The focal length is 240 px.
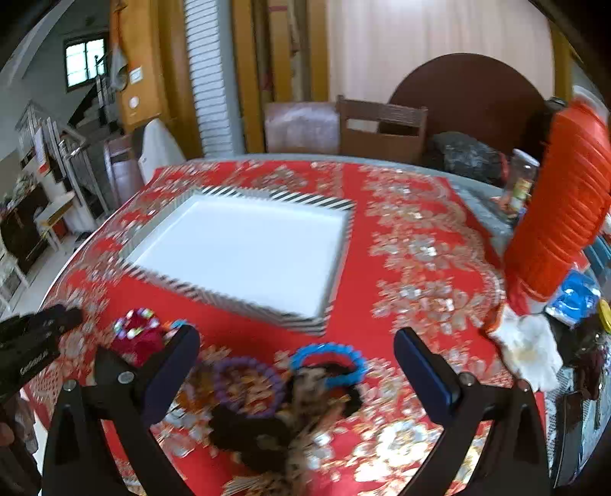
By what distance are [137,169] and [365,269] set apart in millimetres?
1164

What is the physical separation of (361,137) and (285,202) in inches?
26.77

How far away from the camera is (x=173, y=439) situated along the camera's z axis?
151 millimetres

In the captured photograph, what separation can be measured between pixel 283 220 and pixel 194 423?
0.321m

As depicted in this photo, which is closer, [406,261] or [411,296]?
[411,296]

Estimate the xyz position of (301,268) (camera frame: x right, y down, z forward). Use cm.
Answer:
(0.8, 1.0, 30.7)

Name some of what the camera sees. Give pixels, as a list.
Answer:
- blue bracelet (328, 358)
- purple bracelet (248, 385)
- jar (519, 182)
- white cloth (531, 351)

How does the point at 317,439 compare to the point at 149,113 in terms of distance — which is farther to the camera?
the point at 149,113

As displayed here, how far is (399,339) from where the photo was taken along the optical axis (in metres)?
0.101

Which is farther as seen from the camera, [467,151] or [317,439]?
[467,151]

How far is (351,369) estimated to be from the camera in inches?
7.75

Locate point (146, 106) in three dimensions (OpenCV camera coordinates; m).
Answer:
(-0.824, -0.856, 0.883)

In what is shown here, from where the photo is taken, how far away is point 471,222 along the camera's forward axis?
37.6 cm

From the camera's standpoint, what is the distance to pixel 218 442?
0.480 feet

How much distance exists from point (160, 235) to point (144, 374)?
0.373 m

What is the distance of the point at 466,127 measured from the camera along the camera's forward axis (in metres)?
0.771

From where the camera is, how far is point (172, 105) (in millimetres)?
917

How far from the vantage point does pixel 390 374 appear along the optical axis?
0.653 ft
